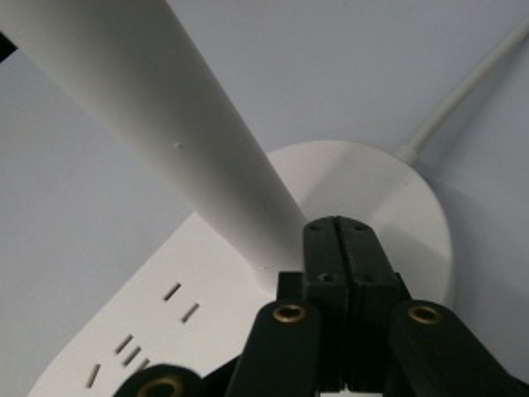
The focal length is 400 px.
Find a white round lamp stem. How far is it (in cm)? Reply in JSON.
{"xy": [110, 46], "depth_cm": 5.8}
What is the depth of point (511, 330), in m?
0.13
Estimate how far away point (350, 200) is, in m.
0.14
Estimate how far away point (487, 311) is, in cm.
13.3
